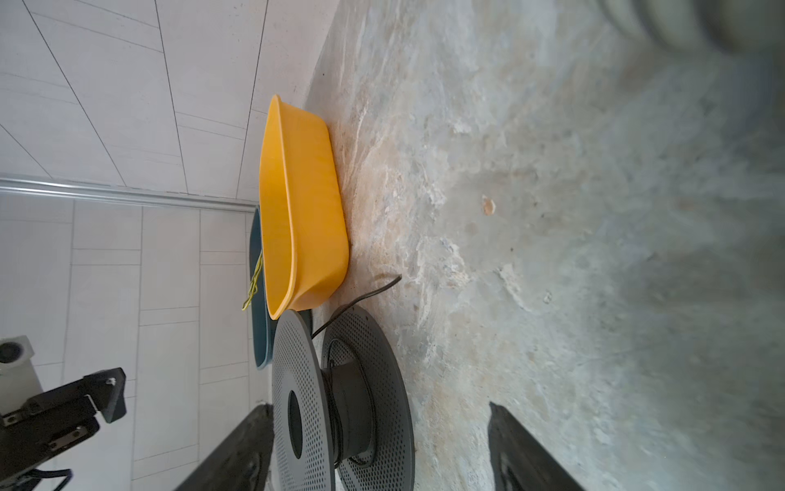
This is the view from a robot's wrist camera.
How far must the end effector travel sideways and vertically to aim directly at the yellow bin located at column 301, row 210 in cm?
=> Left by 7.3 centimetres, then up by 0.9 centimetres
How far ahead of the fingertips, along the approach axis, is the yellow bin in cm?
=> 20.3 centimetres
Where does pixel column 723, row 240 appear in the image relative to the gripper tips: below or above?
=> Above
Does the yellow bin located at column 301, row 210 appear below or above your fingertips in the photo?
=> Above
